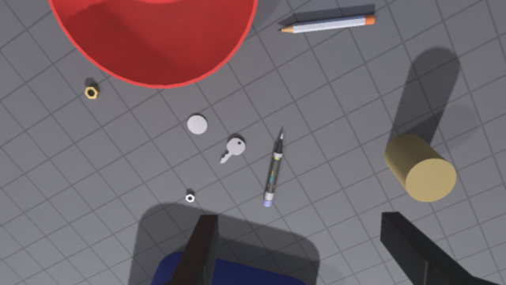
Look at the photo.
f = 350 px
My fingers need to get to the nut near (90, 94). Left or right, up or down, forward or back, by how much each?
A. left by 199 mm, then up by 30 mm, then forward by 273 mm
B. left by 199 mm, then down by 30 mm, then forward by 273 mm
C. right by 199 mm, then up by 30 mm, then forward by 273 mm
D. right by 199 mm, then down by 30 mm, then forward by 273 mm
A
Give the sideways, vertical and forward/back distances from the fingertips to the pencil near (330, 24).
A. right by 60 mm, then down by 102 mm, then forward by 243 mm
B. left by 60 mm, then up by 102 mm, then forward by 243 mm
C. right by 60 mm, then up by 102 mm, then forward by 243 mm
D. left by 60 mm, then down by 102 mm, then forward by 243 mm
C
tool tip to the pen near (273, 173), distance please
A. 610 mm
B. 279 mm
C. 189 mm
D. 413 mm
B
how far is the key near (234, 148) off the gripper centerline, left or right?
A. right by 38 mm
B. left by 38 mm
B
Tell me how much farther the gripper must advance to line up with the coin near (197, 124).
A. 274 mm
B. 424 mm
A
